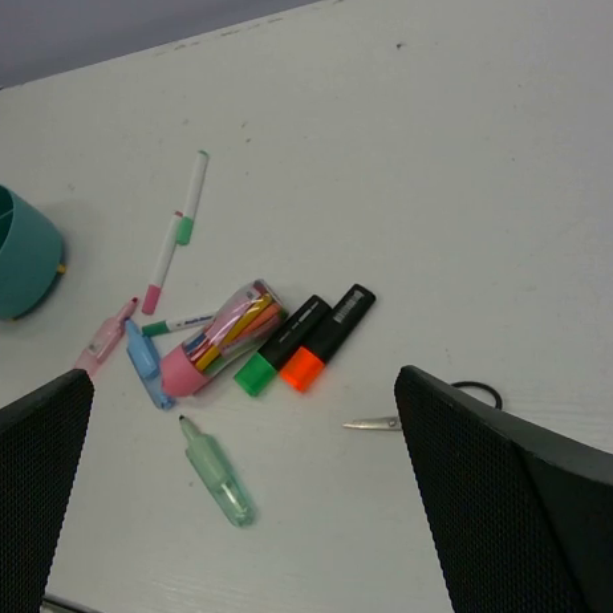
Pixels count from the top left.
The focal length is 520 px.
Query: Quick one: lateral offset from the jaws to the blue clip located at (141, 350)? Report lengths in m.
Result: Left by 0.105 m.
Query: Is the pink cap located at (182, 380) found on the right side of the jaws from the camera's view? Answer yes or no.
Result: No.
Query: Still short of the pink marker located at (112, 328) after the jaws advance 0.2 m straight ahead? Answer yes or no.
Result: Yes.
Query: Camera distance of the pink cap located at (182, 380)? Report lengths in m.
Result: 0.458 m.
